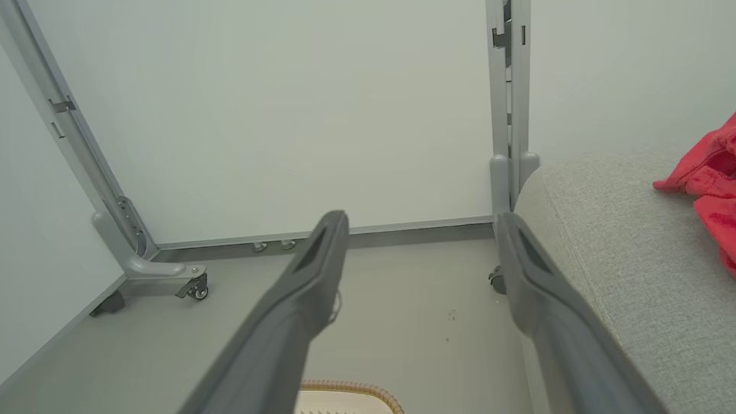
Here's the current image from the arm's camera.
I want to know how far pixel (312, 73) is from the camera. 79.6 cm.
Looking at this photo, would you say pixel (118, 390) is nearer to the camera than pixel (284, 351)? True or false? False.
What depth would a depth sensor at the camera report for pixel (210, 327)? 88.3 cm.
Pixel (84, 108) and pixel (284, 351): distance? 111.0 cm.
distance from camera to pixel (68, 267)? 86.3 cm.
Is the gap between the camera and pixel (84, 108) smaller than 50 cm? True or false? False.
